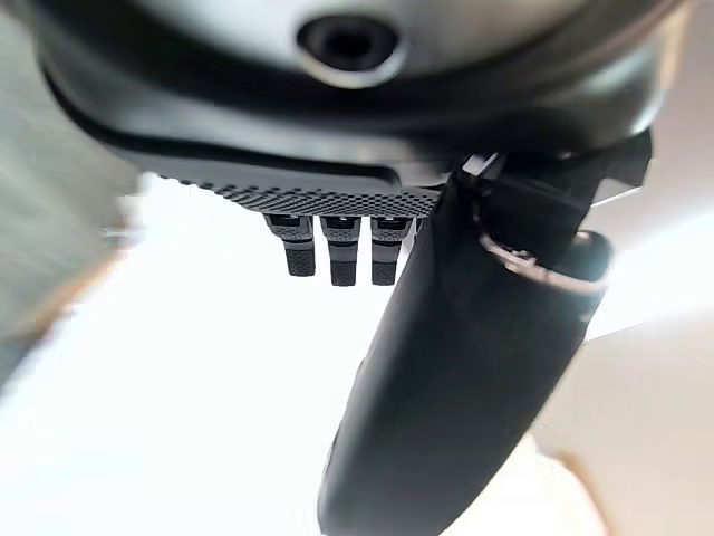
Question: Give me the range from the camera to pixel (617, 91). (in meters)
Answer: 0.045 meters

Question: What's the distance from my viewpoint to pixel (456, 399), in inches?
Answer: 2.2 inches

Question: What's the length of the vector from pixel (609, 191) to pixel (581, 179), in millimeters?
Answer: 21 millimeters

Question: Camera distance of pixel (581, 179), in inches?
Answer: 2.1 inches

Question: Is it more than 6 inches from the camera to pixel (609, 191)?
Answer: no

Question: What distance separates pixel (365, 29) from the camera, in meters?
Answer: 0.039 meters

